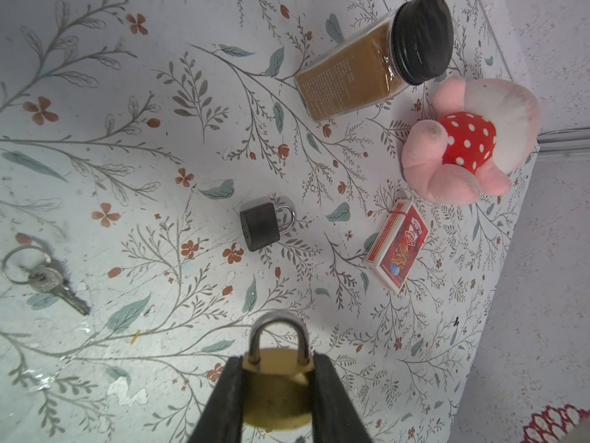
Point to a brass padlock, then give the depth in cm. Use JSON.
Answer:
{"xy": [275, 389], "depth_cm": 7.4}

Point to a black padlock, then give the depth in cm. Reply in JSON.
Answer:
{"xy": [263, 225], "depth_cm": 21.2}

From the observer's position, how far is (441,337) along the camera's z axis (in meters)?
0.43

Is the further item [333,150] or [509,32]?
[509,32]

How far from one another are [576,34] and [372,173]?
422 mm

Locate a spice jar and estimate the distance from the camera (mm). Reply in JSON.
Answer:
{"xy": [370, 69], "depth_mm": 170}

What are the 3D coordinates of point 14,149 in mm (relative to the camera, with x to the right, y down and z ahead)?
(-155, -37, 132)

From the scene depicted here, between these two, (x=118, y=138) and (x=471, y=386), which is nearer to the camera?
(x=118, y=138)

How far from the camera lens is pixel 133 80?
0.524ft

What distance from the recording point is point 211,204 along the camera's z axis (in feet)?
0.65

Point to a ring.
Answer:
(46, 279)

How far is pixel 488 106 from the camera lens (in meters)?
0.31

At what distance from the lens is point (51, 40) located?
13.6 cm

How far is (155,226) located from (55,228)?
0.06 meters

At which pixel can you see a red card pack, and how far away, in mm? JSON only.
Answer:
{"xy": [398, 249], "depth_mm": 306}

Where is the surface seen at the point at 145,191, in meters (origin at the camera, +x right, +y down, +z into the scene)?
(-0.103, -0.019, 0.171)

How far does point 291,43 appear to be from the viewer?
221 mm

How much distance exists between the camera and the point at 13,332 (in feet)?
0.46

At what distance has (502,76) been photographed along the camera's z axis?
1.458 feet

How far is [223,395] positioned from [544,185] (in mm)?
766

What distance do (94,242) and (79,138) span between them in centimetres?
6.0

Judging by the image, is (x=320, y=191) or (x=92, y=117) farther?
(x=320, y=191)

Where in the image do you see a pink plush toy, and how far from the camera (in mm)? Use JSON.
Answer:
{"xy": [465, 145], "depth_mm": 283}
